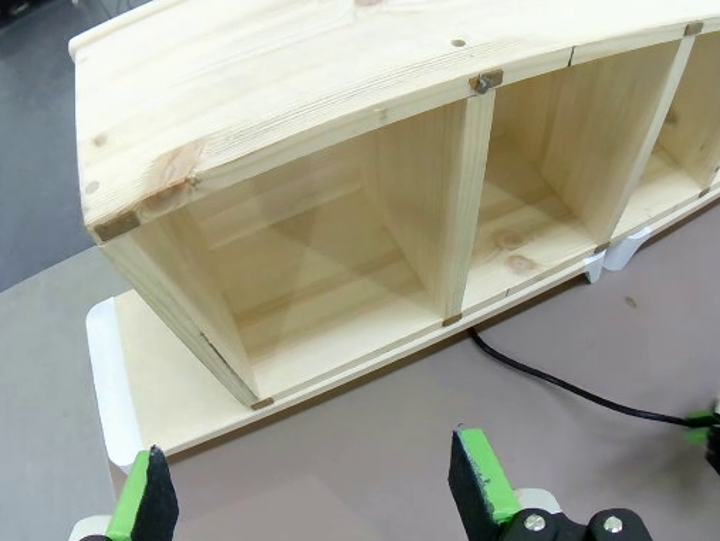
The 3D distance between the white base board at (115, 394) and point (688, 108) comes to 70.5 centimeters.
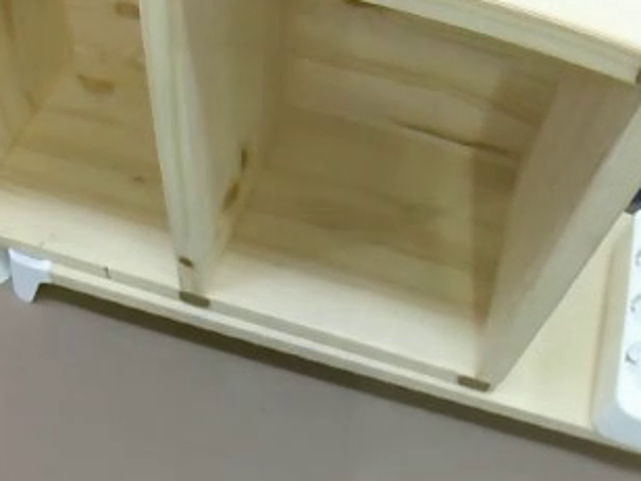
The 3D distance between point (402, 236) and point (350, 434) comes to 14.1 centimeters.
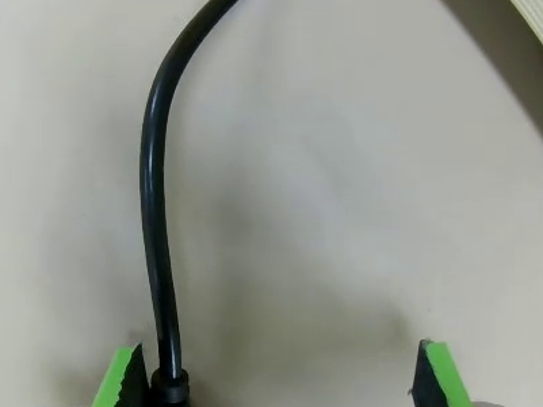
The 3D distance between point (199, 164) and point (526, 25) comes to 14.5 centimeters.
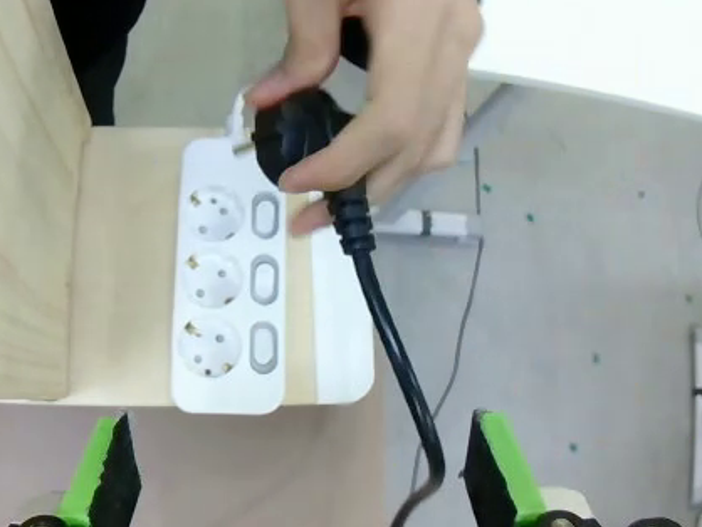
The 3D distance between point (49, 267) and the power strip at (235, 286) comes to 11.3 centimeters.
